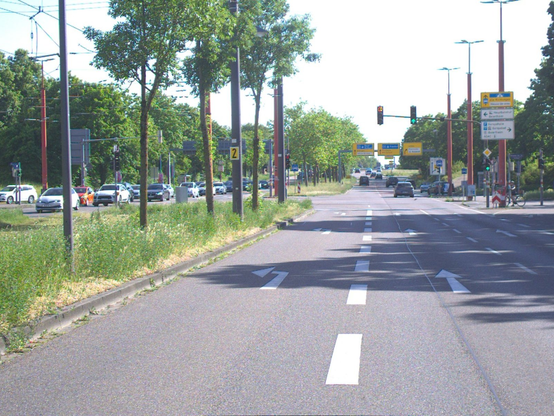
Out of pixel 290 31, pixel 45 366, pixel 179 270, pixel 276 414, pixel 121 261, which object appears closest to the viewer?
pixel 276 414

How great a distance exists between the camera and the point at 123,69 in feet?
73.9

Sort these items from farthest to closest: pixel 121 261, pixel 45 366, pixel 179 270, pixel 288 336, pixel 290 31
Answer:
pixel 290 31, pixel 179 270, pixel 121 261, pixel 288 336, pixel 45 366

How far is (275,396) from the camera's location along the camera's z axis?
8.57 metres

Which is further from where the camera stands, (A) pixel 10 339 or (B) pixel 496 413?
(A) pixel 10 339

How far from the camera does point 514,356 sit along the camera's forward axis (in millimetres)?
10724

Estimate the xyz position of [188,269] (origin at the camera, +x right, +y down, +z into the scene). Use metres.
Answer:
(-1.47, 1.02, 19.73)

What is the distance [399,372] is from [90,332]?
370 centimetres

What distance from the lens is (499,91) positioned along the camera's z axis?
72262mm

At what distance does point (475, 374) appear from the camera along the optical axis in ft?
32.0

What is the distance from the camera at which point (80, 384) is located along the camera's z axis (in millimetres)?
9013

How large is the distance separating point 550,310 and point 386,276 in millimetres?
5070

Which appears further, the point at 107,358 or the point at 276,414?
the point at 107,358

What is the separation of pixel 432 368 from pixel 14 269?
4794 mm

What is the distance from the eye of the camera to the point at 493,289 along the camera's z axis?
57.1ft

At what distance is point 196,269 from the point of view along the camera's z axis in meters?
20.5

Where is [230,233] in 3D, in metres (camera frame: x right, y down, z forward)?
(-1.14, 0.62, 29.06)

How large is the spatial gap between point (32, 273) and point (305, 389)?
4.65 meters

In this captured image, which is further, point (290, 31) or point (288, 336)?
point (290, 31)

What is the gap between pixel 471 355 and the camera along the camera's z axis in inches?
425

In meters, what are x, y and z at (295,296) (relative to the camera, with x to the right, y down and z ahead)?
(0.24, 1.18, 15.97)

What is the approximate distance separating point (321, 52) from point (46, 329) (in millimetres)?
29827

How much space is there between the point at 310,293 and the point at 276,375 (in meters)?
6.99
